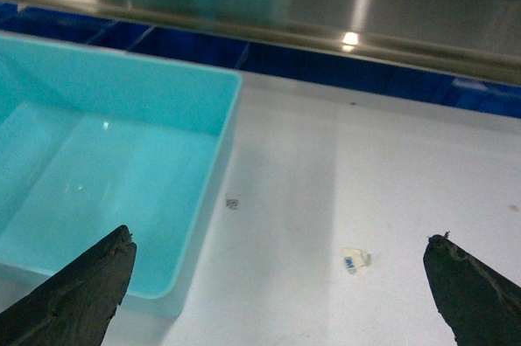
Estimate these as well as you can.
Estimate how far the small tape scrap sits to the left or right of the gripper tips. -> Right 3.8 inches
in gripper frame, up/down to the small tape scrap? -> Down 7.6 inches
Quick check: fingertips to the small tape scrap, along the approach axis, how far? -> 7.0 inches
